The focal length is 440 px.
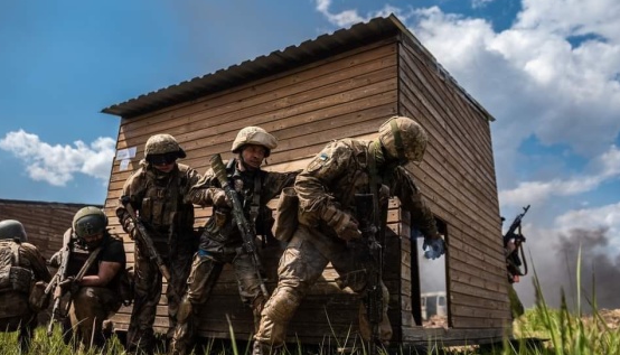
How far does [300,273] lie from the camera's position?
3.93 m

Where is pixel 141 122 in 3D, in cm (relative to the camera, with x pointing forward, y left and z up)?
(846, 326, 106)

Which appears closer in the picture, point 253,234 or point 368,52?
point 253,234

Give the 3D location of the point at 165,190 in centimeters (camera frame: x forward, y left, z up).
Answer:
(534, 177, -16)

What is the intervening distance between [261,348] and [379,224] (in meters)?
1.50

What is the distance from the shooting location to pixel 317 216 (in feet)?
12.8

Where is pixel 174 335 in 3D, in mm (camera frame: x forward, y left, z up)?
(4813, 1501, -1742)

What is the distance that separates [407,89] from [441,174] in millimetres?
1544

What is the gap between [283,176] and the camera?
5.00 m

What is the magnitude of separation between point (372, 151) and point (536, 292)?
9.67ft

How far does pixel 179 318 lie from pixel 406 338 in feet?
8.19

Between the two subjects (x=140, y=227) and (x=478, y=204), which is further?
(x=478, y=204)

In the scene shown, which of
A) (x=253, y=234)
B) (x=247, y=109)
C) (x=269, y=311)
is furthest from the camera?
(x=247, y=109)

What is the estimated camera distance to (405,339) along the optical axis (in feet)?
15.8

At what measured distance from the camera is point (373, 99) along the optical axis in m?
5.70

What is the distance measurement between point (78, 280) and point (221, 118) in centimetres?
336

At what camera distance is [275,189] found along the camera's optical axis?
16.2 feet

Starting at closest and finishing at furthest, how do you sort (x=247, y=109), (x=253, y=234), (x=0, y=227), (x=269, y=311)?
(x=269, y=311)
(x=253, y=234)
(x=0, y=227)
(x=247, y=109)

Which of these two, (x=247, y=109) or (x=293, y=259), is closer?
(x=293, y=259)

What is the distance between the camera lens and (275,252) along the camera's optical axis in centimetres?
571

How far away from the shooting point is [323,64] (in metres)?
6.35

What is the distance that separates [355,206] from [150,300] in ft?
9.52

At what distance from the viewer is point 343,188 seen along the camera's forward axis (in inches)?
164
